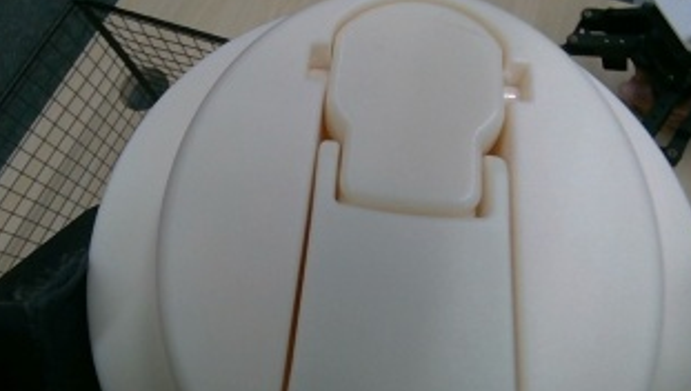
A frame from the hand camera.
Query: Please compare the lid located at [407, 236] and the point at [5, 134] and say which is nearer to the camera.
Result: Weighing the lid located at [407, 236] against the point at [5, 134] for camera distance, the nearer is the lid located at [407, 236].
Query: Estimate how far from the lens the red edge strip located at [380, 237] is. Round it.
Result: I can't find the red edge strip in this picture.
